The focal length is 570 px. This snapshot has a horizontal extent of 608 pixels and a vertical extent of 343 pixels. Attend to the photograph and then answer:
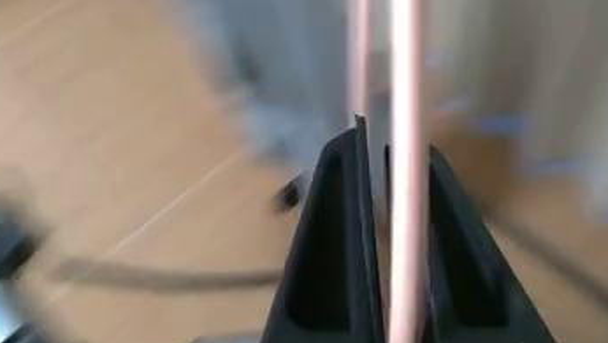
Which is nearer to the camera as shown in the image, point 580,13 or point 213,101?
point 580,13

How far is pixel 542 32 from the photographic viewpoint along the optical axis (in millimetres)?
920

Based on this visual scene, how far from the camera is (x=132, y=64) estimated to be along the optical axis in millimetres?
1497

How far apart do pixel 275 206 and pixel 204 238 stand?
16.5cm

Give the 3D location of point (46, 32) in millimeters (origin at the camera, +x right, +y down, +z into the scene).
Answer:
(-704, -380, 1605)

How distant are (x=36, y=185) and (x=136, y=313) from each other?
433 mm

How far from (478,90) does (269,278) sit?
577mm

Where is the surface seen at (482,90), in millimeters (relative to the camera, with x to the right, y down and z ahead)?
(363, -164, 1144)

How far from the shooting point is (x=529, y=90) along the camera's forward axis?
41.43 inches

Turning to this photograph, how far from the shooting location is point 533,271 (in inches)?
41.90

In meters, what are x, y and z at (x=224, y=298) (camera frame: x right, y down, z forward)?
(-0.160, 0.257, 1.167)

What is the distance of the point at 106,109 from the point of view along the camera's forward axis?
4.736 feet

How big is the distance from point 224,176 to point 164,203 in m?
0.145

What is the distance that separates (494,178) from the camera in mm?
1163

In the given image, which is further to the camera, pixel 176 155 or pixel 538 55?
pixel 176 155

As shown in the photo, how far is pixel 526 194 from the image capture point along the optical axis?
1133 millimetres

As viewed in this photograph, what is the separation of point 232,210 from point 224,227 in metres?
0.043

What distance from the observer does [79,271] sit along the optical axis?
4.124ft

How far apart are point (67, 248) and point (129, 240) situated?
14.3 centimetres

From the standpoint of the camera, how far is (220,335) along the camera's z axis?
3.728 ft

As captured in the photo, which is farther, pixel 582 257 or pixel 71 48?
pixel 71 48
